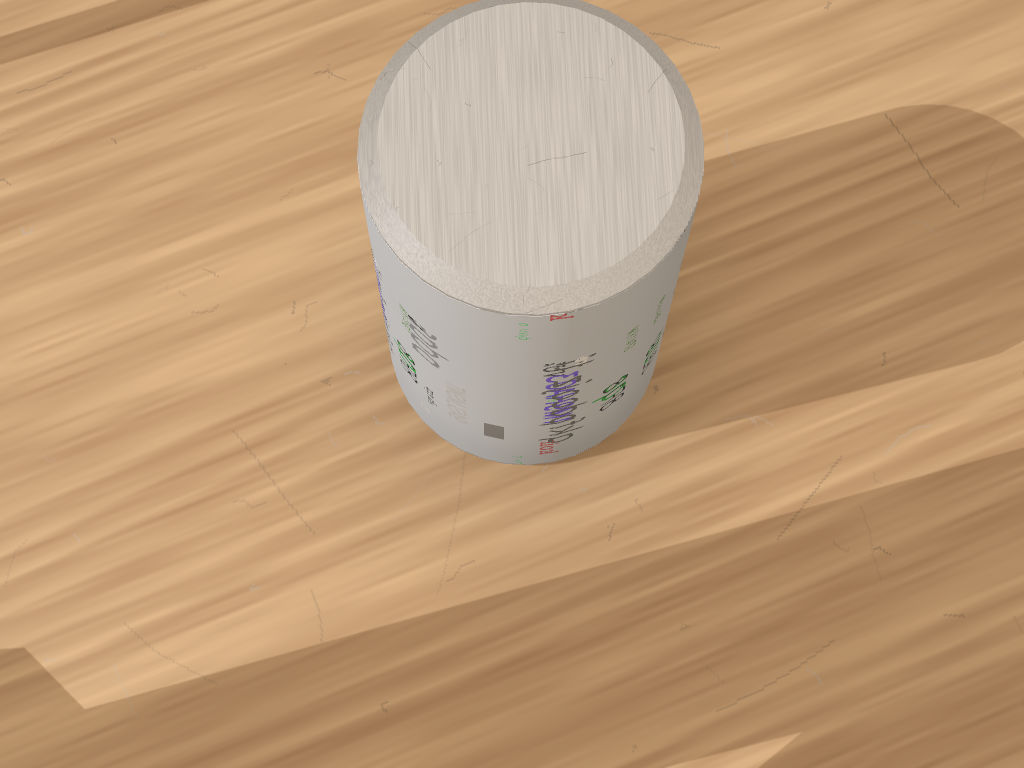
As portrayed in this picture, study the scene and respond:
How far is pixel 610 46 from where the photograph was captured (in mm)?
371

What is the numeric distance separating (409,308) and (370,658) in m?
0.108

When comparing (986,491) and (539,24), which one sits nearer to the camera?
(539,24)

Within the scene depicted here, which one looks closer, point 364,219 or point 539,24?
point 539,24

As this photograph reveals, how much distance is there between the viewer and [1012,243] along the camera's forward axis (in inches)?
19.31

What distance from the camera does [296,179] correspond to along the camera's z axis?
0.494 meters

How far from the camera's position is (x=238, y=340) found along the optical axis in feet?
1.581

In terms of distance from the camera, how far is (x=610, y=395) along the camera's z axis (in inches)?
17.01

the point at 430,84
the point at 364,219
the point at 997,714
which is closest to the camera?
the point at 430,84

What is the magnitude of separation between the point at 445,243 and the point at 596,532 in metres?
0.130

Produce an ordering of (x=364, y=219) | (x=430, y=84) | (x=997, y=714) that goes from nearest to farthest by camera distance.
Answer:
(x=430, y=84)
(x=997, y=714)
(x=364, y=219)

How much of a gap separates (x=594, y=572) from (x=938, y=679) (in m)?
0.085

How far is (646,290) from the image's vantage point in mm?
373

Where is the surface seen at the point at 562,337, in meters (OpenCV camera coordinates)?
(0.010, -0.009, 0.375)

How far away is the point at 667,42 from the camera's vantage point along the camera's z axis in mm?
506

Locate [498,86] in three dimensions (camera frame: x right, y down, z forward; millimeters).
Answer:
(-3, -56, 368)

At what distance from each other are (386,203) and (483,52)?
0.035m

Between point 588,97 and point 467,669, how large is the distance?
0.154 m

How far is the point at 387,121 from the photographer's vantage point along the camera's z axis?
0.366 meters

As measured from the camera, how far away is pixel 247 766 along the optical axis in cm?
45.2

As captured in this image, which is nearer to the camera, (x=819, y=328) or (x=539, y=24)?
(x=539, y=24)

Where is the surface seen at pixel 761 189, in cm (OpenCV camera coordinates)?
(6.3, -4.9, 49.4)

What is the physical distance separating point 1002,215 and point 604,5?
116mm
